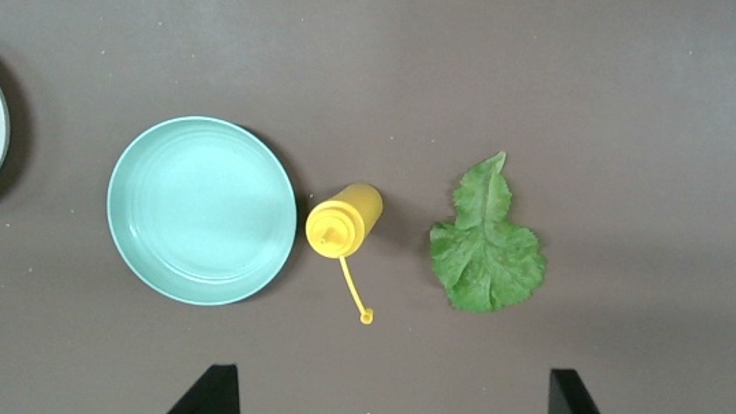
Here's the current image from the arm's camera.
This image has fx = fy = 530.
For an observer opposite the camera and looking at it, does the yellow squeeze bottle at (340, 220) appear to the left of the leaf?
No.

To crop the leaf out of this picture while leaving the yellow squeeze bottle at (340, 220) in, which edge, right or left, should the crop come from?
Right.

